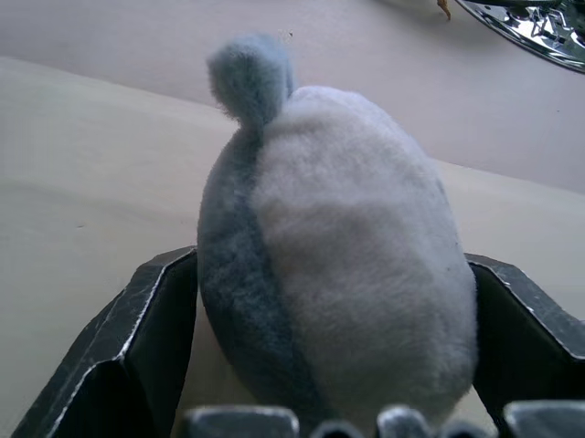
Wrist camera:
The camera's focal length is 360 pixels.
Q: With the gripper opened to 2.9 cm, will the pale grey plush toy fit between the fingers? (yes/no)
A: No.
Q: What is the depth value of the pale grey plush toy in centimeters? Leave out the unit.
A: 6.8
